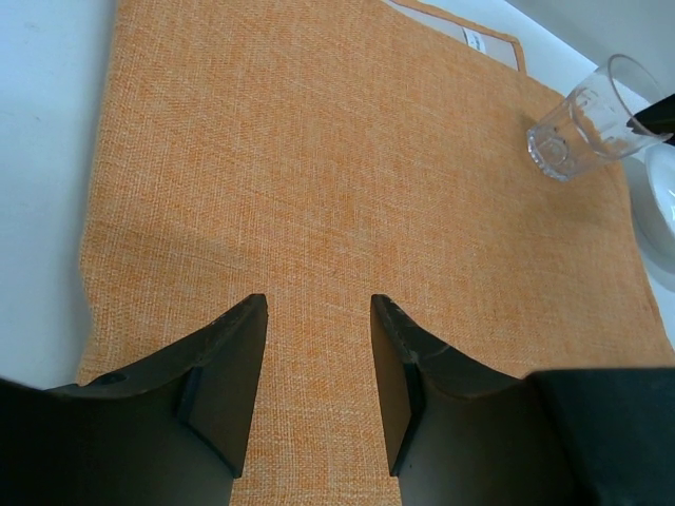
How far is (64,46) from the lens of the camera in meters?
0.22

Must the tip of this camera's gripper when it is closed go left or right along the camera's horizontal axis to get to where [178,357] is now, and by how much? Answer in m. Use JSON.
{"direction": "left", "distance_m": 0.029}

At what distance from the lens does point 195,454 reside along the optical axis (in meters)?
0.07

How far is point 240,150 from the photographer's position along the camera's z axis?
0.778 ft

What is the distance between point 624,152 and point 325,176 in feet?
0.89

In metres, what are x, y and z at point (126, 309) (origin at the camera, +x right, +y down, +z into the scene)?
(-0.092, 0.022, 0.176)

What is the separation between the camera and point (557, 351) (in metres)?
0.30

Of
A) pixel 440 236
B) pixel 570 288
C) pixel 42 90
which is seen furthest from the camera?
pixel 570 288

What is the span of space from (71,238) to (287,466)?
0.14 meters

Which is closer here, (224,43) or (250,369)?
(250,369)

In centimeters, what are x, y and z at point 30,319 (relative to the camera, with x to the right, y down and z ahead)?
(-13.1, 2.6, 17.3)

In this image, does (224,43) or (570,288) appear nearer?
(224,43)

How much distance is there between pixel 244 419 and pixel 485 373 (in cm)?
7.0

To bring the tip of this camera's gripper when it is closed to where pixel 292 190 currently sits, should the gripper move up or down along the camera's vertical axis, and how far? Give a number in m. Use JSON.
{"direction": "up", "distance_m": 0.058}

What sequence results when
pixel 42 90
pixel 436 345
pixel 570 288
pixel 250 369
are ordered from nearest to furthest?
pixel 436 345
pixel 250 369
pixel 42 90
pixel 570 288

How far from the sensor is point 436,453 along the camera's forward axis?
65 mm

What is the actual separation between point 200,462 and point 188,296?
0.13m

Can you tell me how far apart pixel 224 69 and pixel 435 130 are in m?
0.17

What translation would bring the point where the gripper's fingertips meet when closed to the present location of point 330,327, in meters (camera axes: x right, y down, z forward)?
(0.000, 0.022, 0.081)

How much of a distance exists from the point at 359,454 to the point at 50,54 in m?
0.26

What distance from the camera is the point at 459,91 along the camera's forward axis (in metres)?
0.37

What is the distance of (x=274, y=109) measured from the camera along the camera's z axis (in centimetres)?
26.0

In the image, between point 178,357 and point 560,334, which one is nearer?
point 178,357

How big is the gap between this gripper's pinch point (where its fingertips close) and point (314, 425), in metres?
0.08

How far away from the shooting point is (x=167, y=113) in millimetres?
215

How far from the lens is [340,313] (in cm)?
23.7

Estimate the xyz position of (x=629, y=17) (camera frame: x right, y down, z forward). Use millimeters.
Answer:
(371, -310, 525)
